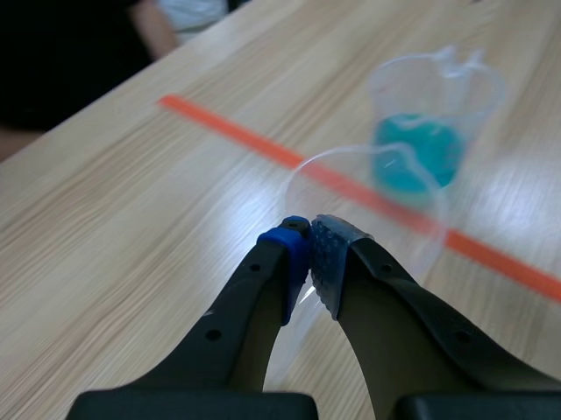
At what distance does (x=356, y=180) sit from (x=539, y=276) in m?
0.162

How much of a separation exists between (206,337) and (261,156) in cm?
29.1

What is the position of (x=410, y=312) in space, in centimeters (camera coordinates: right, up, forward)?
(2.6, -1.9, 6.9)

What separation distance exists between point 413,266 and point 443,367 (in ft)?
0.731

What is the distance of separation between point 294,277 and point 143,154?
11.68 inches

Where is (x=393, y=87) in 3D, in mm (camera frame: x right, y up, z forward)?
(95, 113, 296)

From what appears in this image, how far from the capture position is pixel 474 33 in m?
0.462

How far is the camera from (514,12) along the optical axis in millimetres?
489

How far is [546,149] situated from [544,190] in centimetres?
5.7

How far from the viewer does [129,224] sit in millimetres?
301

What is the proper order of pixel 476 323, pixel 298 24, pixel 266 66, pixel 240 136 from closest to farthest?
pixel 476 323 < pixel 240 136 < pixel 266 66 < pixel 298 24

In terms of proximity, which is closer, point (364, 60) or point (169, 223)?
point (169, 223)

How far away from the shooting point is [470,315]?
0.245 meters

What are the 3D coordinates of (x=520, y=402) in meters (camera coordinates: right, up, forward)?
(0.029, -0.023, 0.042)

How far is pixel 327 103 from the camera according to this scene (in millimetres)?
386

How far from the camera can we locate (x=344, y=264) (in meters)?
0.095

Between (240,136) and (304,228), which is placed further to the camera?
(240,136)

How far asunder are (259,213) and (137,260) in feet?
0.357

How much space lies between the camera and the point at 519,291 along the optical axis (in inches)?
9.98

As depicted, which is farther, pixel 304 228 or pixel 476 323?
pixel 476 323

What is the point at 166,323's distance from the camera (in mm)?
250

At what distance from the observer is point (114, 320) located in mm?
252

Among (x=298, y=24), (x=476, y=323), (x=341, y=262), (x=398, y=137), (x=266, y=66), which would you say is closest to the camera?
(x=341, y=262)
